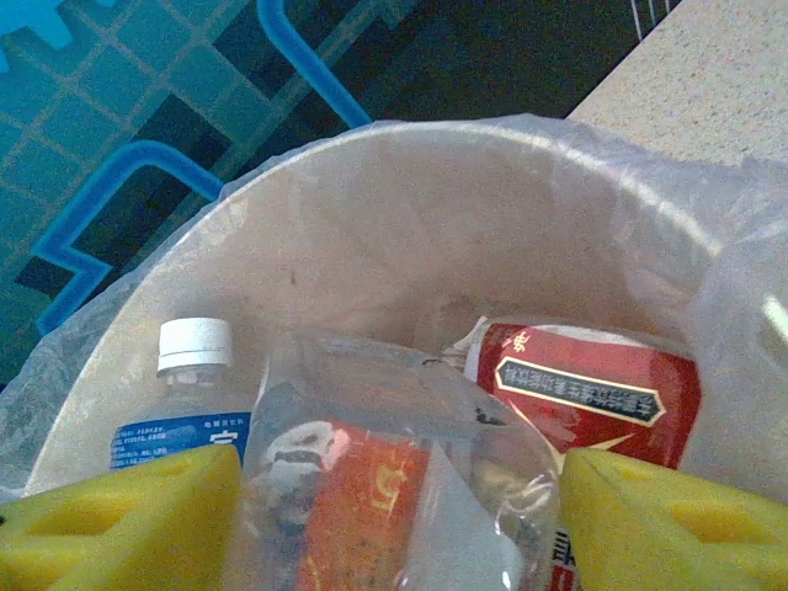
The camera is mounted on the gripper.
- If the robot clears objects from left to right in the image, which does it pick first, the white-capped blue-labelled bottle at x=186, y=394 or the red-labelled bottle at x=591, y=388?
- the white-capped blue-labelled bottle
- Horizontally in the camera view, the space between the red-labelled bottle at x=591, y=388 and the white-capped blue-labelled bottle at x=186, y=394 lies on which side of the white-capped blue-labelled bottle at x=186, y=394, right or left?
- right
